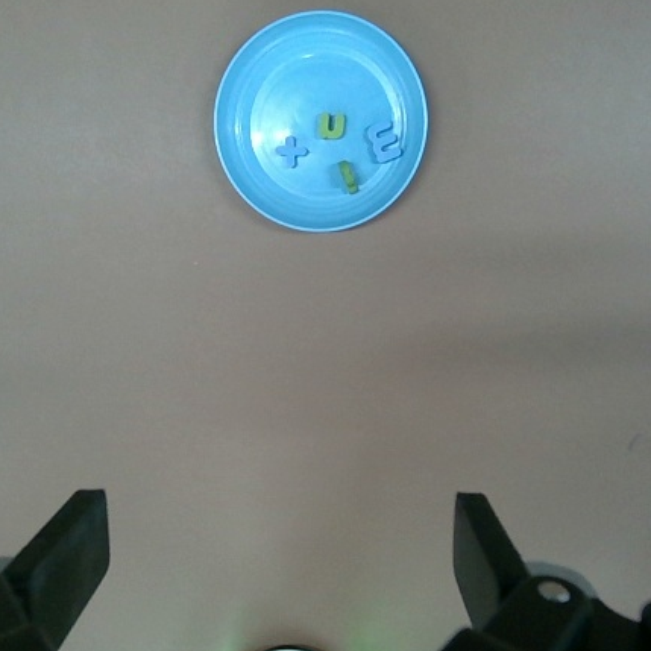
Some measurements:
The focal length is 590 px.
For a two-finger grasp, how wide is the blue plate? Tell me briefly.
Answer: My estimate is 19.9 cm.
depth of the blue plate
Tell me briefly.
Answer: Somewhere near 56.2 cm.
